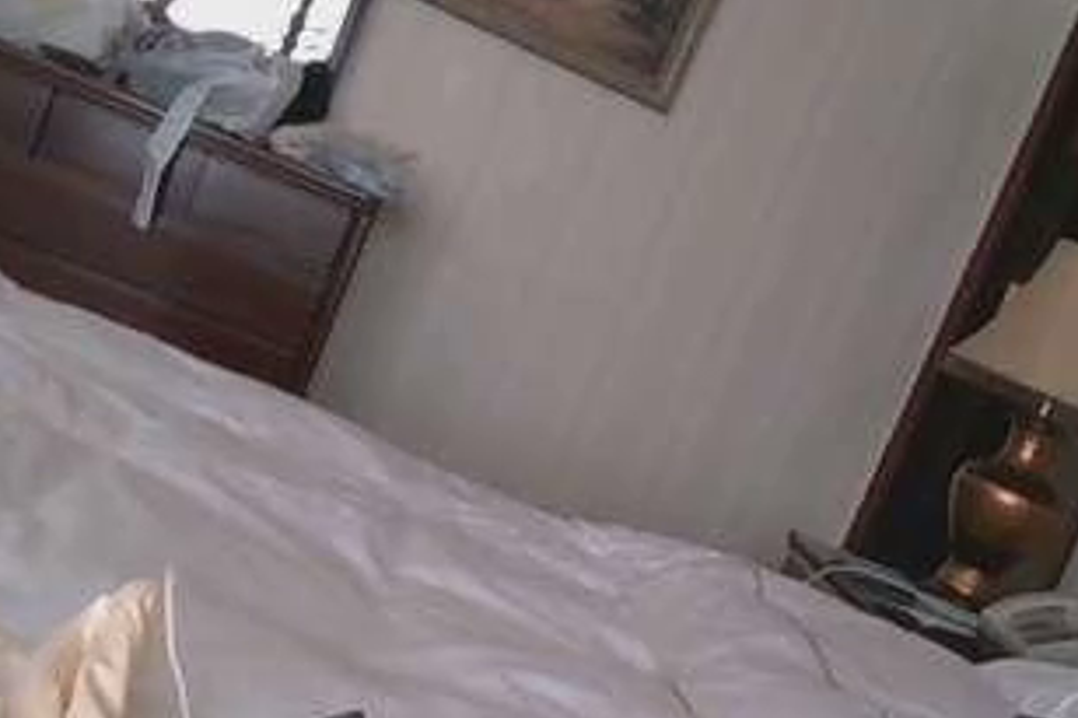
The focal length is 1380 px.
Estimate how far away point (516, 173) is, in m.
3.768
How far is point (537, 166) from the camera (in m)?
3.772
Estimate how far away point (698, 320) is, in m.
3.901
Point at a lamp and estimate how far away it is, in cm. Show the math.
Pixel: (1072, 337)
Endpoints: (1038, 543), (1062, 242)
Apparent size = √((1062 - 1038)² + (543 - 242)²) = 302 px
Real size ≈ 58.2 cm
Distance = focal length · real size / apparent size = 1380 · 58.2 / 302 = 265.9 cm
